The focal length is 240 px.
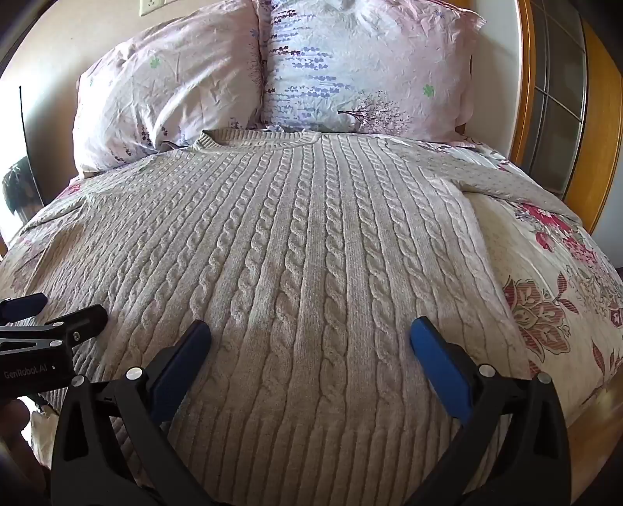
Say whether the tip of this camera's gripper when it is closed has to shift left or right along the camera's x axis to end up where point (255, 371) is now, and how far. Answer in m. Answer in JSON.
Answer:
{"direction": "left", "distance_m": 0.025}

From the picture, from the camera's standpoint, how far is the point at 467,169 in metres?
0.284

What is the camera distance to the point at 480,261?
0.134 metres

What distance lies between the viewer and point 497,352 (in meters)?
0.086

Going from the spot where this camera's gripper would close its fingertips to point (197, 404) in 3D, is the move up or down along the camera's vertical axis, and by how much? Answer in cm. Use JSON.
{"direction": "down", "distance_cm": 2.6}

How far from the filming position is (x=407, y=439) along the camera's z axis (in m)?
0.066

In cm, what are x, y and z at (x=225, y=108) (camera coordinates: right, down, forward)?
(-15.3, -25.7, 35.2)

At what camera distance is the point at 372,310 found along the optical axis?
0.116 metres

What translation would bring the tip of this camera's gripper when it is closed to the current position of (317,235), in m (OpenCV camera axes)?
(0.003, -0.048, 0.035)

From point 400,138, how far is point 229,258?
15.88 inches

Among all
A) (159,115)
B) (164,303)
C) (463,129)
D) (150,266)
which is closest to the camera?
(164,303)

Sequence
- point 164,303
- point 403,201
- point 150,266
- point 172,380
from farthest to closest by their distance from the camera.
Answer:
point 403,201 > point 150,266 > point 164,303 > point 172,380

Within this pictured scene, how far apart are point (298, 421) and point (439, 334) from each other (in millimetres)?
66

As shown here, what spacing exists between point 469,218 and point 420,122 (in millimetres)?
317

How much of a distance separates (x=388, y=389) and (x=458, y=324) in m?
0.052

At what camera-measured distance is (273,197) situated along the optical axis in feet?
0.683

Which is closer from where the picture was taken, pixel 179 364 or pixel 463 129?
pixel 179 364

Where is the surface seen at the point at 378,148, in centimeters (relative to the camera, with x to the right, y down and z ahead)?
(9.6, -14.8, 31.1)

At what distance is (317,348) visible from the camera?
100 millimetres

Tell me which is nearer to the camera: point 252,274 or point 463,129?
point 252,274

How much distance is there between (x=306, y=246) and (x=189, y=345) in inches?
3.75

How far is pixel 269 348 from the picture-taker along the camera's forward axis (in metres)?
0.100

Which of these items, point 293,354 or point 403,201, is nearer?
point 293,354

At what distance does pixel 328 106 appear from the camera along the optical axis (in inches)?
14.72

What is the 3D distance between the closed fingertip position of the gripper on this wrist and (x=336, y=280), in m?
0.025

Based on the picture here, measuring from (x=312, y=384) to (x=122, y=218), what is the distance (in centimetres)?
25.0

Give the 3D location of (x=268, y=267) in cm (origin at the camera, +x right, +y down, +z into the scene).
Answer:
(-2.5, 0.9, 14.0)
